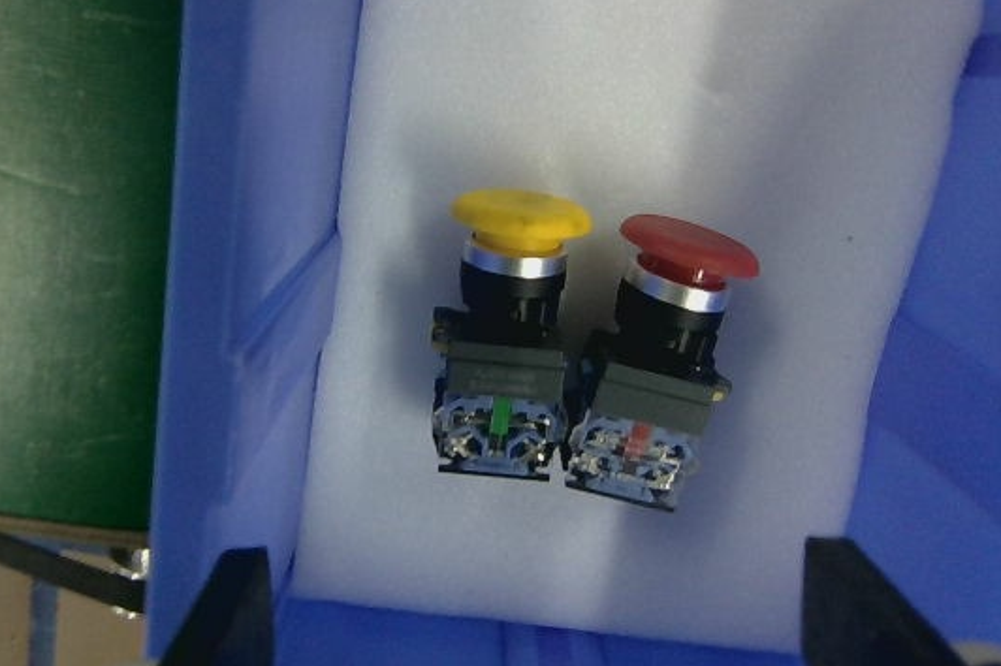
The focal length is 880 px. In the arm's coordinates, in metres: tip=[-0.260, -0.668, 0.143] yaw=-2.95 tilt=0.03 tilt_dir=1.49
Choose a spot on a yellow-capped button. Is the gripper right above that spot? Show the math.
Yellow-capped button: at (514, 222)
Spot straight below the gripper: (514, 419)
Offset right in the image ≈ 0.001 m
Offset up in the image ≈ 0.054 m
Image right, in the arm's axes = (cos(yaw), sin(yaw)) = (cos(-2.95), sin(-2.95)) = (-0.982, -0.190)
Image up, in the arm's axes = (-sin(yaw), cos(yaw)) = (0.190, -0.982)
Move = offset right × image right + offset up × image up = 0.001 × (-0.982, -0.190) + 0.054 × (0.190, -0.982) = (0.009, -0.053) m
New position = tip + move = (-0.260, -0.668) + (0.009, -0.053) = (-0.251, -0.721) m
Distance to move = √(0.009² + (-0.053)²) = 0.054 m
Lined up (within 0.02 m)? 0.054 ≥ 0.02, so no
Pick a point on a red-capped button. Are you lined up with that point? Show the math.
Red-capped button: at (682, 251)
Spot straight below the gripper: (514, 419)
Offset right in the image ≈ 0.043 m
Offset up in the image ≈ 0.046 m
Image right, in the arm's axes = (cos(yaw), sin(yaw)) = (cos(-2.95), sin(-2.95)) = (-0.982, -0.190)
Image up, in the arm's axes = (-sin(yaw), cos(yaw)) = (0.190, -0.982)
Move = offset right × image right + offset up × image up = 0.043 × (-0.982, -0.190) + 0.046 × (0.190, -0.982) = (-0.033, -0.053) m
New position = tip + move = (-0.260, -0.668) + (-0.033, -0.053) = (-0.293, -0.721) m
Distance to move = √((-0.033)² + (-0.053)²) = 0.062 m
Lined up (within 0.02 m)? 0.062 ≥ 0.02, so no
